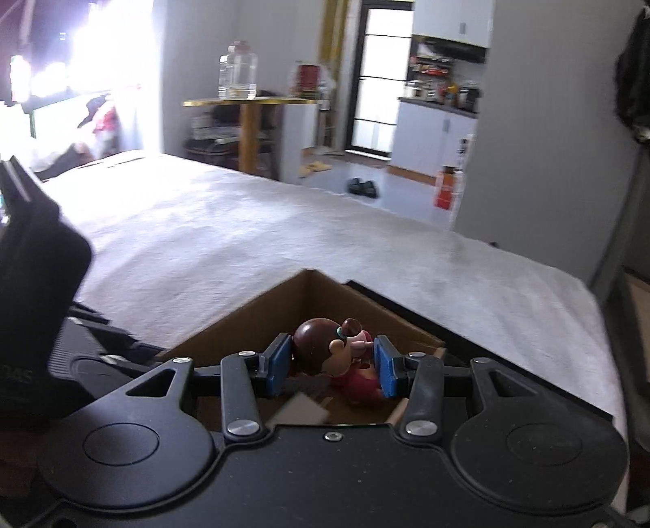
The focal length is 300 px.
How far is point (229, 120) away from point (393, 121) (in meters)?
1.75

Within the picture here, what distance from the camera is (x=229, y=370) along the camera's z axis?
0.08 m

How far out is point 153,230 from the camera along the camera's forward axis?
1.624 ft

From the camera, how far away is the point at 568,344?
33.4 cm

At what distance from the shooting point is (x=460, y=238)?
0.59 meters

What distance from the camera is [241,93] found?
77.7 centimetres

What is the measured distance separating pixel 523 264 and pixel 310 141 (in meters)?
2.58

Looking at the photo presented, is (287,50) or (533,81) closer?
(533,81)

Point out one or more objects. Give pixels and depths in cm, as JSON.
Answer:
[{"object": "brown-haired doll", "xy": [325, 351], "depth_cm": 11.8}]

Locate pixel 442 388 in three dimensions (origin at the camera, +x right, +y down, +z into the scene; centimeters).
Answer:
(2.8, 3.2, 7.2)

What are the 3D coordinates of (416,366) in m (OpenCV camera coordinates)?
(0.026, 0.032, 0.091)

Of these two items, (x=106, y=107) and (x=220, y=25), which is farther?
(x=106, y=107)

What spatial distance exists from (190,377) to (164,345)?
251 millimetres

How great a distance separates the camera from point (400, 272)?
469mm

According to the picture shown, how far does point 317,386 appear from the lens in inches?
9.39

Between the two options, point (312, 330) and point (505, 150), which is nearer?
point (312, 330)

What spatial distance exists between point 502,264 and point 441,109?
2014 millimetres

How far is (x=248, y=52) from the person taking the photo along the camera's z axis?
72.8cm
